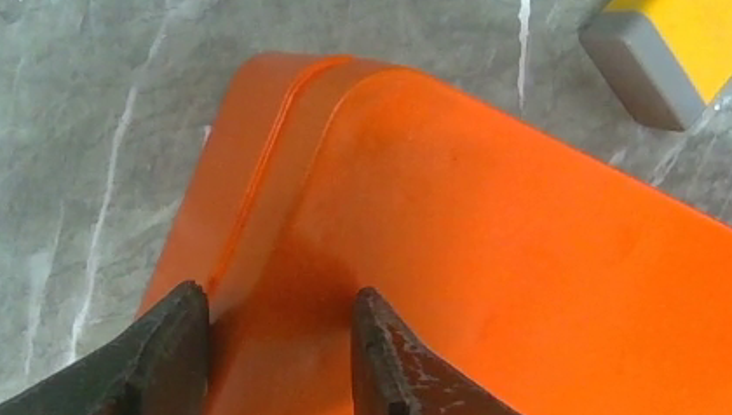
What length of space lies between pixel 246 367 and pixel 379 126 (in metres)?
0.052

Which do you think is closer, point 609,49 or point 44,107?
point 44,107

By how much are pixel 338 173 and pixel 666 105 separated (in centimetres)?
14.4

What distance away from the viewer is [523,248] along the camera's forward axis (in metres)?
0.162

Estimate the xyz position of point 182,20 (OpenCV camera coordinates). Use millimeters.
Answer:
(-49, -49, 195)

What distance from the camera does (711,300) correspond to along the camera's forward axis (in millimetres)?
190

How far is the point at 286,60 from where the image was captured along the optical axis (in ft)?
0.615

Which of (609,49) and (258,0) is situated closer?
(258,0)

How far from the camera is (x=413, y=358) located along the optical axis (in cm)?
10.4

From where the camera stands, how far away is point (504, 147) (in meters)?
0.155

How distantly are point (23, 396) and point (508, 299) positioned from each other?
105 millimetres

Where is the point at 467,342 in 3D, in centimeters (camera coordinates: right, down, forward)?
(2.1, 2.9, 16.2)

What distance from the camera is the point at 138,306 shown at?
207mm

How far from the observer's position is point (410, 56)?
225mm

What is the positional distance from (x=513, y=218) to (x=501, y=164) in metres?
0.012

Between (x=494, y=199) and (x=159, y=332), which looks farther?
(x=494, y=199)

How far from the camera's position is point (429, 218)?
0.151 meters

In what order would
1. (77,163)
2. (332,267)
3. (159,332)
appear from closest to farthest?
(159,332) < (332,267) < (77,163)

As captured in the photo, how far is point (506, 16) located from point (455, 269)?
10.9cm

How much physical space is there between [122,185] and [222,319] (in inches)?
2.78

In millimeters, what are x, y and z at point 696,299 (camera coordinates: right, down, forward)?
(79, 22, 187)

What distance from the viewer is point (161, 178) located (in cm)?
20.2

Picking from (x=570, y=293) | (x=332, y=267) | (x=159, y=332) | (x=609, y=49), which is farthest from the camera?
(x=609, y=49)
